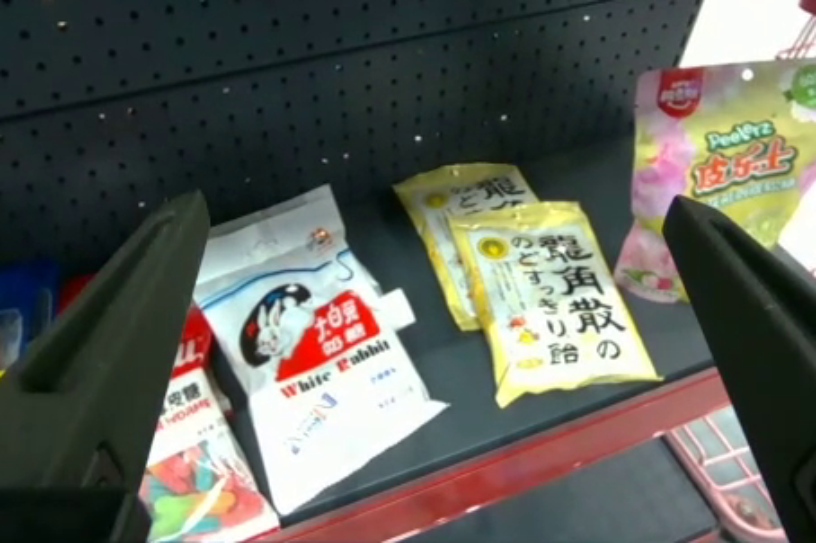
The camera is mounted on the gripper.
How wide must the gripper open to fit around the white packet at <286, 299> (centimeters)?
about 12.2 centimetres
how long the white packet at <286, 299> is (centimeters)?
about 21.5 centimetres
